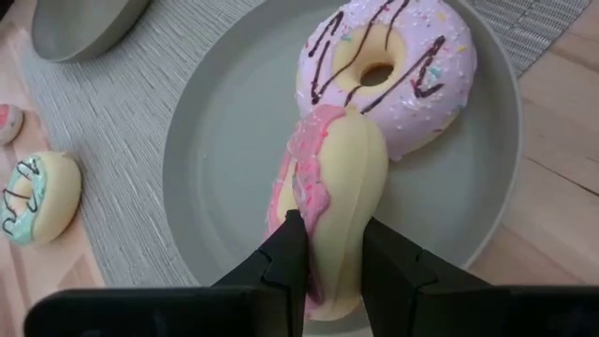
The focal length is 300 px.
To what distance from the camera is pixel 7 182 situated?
0.333 meters

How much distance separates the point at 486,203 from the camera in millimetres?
122

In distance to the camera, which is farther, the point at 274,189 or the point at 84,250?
the point at 84,250

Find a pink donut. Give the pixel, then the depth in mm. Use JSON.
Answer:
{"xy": [327, 202], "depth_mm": 89}

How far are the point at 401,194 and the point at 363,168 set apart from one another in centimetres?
6.4

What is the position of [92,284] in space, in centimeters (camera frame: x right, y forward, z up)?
(-16.1, 23.3, -8.8)

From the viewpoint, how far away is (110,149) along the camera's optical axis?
0.264 metres

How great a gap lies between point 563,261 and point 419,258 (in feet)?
0.301

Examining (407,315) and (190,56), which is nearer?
(407,315)

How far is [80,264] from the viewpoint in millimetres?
245

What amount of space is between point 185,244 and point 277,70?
12.3 cm

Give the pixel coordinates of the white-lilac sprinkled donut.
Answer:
[388,69]

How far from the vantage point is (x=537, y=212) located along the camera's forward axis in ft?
0.413

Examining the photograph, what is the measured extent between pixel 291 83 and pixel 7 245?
0.331 metres

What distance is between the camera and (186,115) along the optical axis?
0.685ft

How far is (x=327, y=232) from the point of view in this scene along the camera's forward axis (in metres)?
0.087

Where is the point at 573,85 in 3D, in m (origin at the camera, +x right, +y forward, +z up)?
(0.119, 0.131, 0.037)

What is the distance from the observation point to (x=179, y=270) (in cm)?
19.9

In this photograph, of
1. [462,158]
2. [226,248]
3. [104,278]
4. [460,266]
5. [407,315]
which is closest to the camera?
[407,315]
